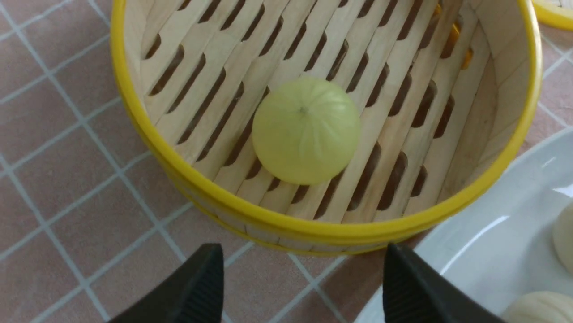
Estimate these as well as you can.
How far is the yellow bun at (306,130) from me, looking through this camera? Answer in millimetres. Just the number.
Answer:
189
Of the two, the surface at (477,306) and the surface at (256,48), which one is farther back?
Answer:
surface at (256,48)
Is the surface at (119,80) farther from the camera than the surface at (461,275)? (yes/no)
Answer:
No.
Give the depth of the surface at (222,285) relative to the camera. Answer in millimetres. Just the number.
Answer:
116
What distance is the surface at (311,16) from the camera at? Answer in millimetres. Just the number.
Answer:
253
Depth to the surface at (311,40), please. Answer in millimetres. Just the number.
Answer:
247
